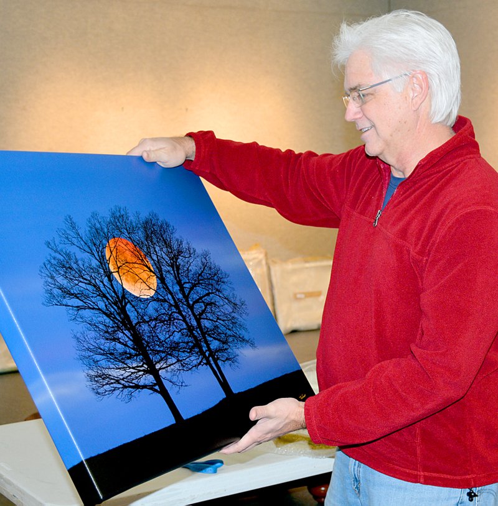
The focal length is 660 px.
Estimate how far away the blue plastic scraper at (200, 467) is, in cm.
160.6
